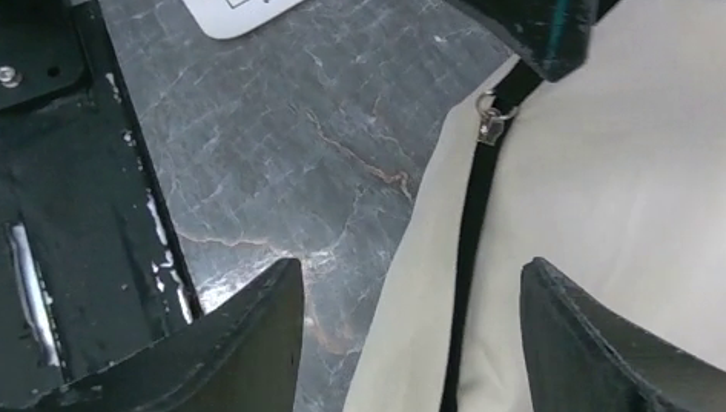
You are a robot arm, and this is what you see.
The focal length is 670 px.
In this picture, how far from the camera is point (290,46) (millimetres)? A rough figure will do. roughly 355 millimetres
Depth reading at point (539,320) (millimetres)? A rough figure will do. roughly 126 millimetres
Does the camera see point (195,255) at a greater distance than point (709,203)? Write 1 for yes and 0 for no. 1
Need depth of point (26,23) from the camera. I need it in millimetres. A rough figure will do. roughly 357 millimetres
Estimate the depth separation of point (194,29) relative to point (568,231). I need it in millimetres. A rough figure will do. roughly 132 millimetres
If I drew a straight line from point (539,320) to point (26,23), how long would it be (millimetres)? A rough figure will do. roughly 332 millimetres
